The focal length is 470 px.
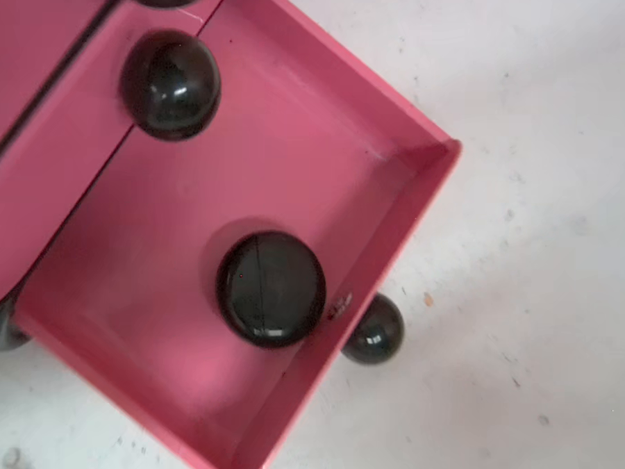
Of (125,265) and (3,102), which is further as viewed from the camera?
(125,265)

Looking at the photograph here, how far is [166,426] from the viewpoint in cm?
17.2

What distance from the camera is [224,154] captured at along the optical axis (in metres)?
0.23

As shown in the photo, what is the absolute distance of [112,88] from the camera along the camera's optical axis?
130mm

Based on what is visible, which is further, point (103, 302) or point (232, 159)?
point (232, 159)

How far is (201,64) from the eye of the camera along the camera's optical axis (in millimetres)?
136

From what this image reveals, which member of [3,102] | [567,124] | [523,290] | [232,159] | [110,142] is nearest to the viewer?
[3,102]

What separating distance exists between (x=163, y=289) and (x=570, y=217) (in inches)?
8.45

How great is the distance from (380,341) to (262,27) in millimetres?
150

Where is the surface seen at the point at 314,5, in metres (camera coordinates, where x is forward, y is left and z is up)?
(0.267, 0.002, 0.117)

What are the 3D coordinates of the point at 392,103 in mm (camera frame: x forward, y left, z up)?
(226, -33, 55)

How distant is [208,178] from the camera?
0.22m

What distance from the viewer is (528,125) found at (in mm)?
283

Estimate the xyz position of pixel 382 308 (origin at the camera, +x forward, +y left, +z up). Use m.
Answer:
(0.208, -0.028, -0.030)

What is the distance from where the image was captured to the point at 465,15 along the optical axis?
28.9 centimetres

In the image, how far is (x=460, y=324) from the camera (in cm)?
24.8

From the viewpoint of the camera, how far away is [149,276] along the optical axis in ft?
0.68

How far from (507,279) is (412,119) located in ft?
0.31

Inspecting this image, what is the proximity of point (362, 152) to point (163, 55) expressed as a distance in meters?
0.14

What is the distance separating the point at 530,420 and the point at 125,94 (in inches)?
9.07

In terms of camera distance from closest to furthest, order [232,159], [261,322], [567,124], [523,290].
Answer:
1. [261,322]
2. [232,159]
3. [523,290]
4. [567,124]

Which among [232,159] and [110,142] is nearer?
[110,142]

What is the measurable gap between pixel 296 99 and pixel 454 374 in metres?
0.15
